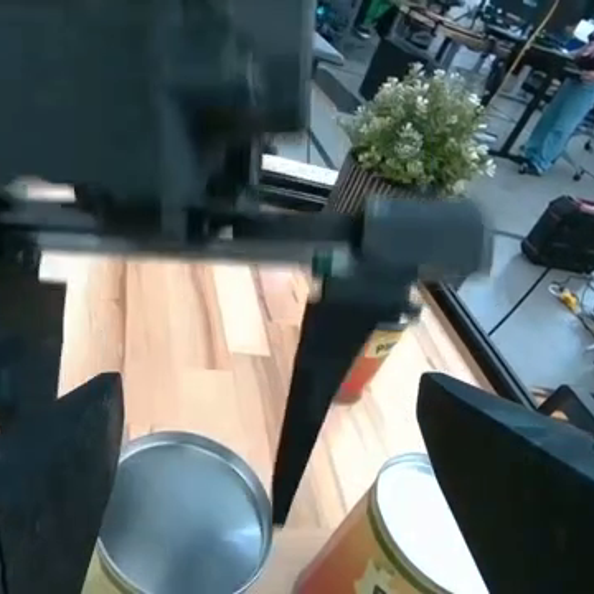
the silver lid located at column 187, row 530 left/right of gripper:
left
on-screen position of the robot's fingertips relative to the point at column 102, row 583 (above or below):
above
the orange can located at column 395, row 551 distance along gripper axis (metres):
0.067
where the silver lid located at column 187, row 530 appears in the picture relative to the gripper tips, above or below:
below
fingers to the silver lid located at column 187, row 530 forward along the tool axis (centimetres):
5.1
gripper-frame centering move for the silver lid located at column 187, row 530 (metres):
left 0.025 and down 0.086
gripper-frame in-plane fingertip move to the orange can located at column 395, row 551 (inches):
right 2.2 and down 4.4
